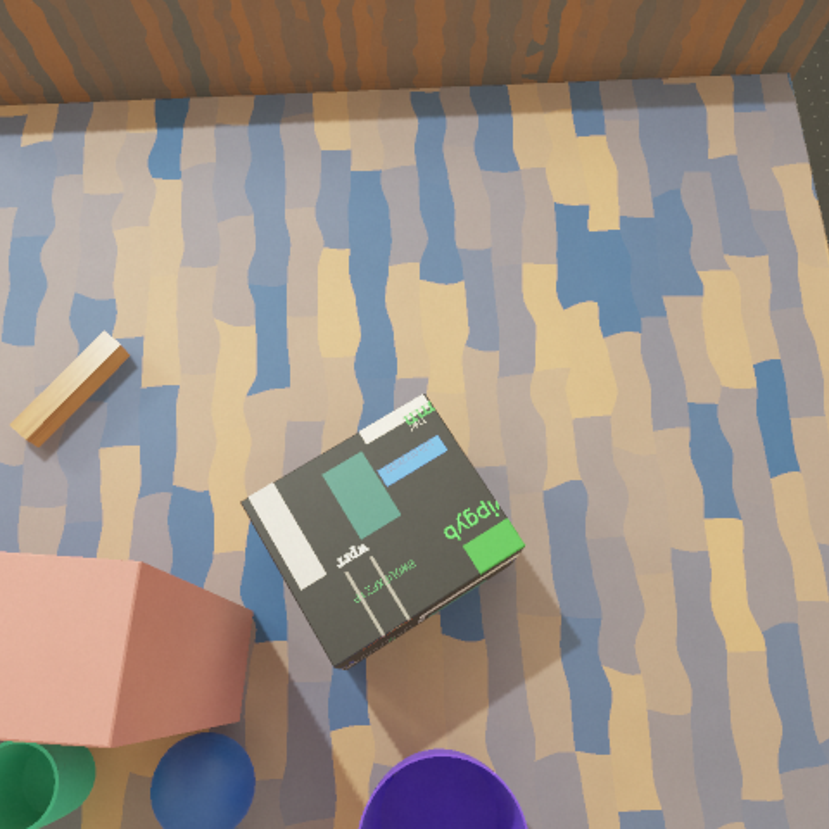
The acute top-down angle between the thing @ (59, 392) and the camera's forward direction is 40 deg.
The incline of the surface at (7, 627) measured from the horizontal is 0 deg.
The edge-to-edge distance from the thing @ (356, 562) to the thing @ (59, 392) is 16 cm.
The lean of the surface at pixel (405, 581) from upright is 90 deg.
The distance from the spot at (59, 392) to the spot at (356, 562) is 25 cm.
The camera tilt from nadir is 18 deg.
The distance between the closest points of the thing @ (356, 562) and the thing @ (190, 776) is 7 cm.
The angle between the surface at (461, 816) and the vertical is 90 deg.
